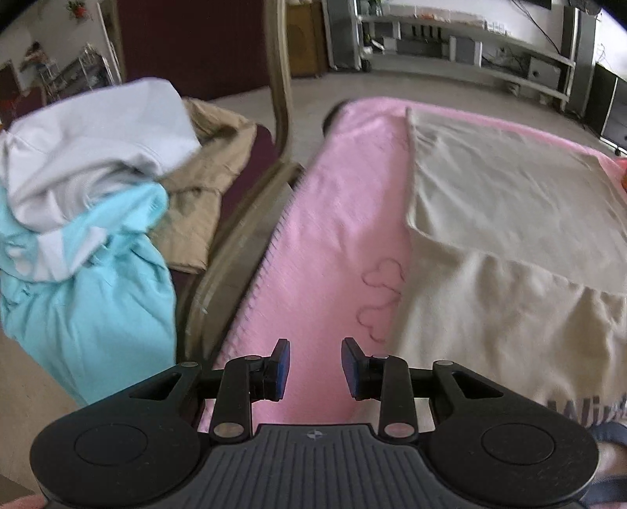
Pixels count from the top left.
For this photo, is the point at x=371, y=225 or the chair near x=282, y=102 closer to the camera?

point at x=371, y=225

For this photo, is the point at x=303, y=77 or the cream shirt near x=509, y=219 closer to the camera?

cream shirt near x=509, y=219

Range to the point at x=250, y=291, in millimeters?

244

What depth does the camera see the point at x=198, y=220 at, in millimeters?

247

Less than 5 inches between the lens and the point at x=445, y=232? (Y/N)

N

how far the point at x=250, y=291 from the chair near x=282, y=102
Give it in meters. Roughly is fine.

0.28

